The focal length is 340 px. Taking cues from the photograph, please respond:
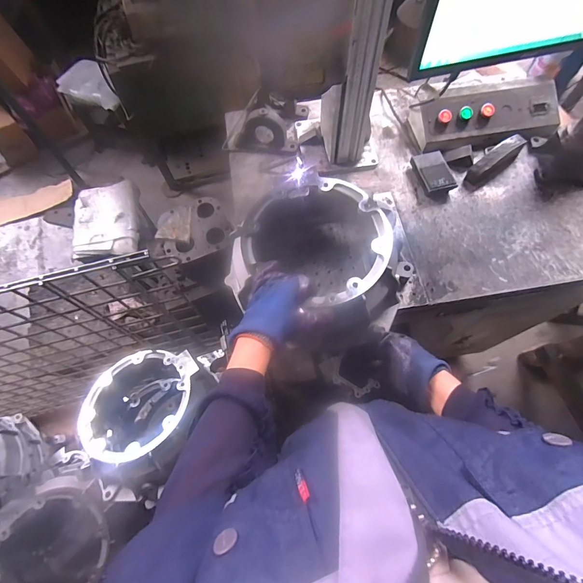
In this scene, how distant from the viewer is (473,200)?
732 millimetres

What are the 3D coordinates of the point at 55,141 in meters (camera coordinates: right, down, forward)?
(-1.190, -0.757, 1.705)

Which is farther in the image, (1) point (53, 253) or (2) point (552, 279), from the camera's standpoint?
(1) point (53, 253)

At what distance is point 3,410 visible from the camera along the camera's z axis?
0.998 meters

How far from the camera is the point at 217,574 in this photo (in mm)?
188

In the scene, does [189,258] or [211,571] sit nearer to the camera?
[211,571]

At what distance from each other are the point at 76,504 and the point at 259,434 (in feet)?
2.350

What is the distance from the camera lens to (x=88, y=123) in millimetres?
1757

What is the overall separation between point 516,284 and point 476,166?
0.880 ft

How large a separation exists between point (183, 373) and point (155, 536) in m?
0.492

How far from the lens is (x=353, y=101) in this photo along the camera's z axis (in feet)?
2.062

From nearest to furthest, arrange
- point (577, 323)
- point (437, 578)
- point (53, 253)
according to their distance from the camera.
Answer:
point (437, 578), point (577, 323), point (53, 253)

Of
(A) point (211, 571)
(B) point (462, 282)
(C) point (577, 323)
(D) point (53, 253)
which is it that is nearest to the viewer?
(A) point (211, 571)

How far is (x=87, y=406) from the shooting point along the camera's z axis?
73.2 centimetres

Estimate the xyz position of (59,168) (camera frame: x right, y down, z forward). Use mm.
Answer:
(-1167, -617, 1699)

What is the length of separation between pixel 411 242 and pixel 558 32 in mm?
555

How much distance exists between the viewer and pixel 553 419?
1230 millimetres

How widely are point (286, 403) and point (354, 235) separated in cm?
70.5

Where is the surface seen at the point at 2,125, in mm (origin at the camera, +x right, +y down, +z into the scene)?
(-1313, -753, 1536)

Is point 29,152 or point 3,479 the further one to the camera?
point 29,152

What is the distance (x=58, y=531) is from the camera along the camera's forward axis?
0.817 meters

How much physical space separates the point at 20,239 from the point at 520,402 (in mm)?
2246

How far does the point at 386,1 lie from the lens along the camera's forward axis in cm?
49.9
